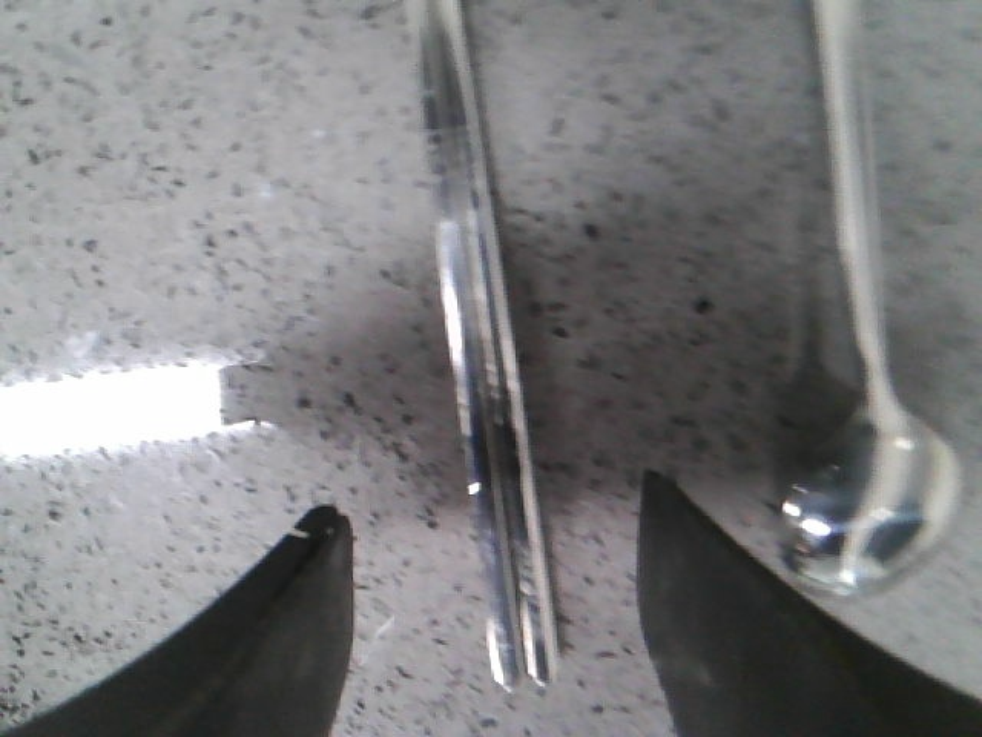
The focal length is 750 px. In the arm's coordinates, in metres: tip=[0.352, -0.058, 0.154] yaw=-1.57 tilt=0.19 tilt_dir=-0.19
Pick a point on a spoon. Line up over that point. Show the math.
Spoon: pixel (878, 495)
Spot straight below the gripper: (496, 472)
Offset right in the picture: about 0.082 m
Offset up in the picture: about -0.010 m
Picture right, in the arm's axes = (cos(yaw), sin(yaw)) = (cos(-1.57), sin(-1.57)) = (0.001, -1.000)
Picture up, in the arm's axes = (-sin(yaw), cos(yaw)) = (1.000, 0.001)
Move = offset right * picture right + offset up * picture up = 0.082 * (0.001, -1.000) + (-0.010) * (1.000, 0.001) = (-0.010, -0.082) m
New position = tip + move = (0.352, -0.058) + (-0.010, -0.082) = (0.342, -0.140) m
Distance to move = sqrt((-0.010)^2 + (-0.082)^2) = 0.083 m
Lined up before the move (within 0.02 m)? 0.083 >= 0.02, so no
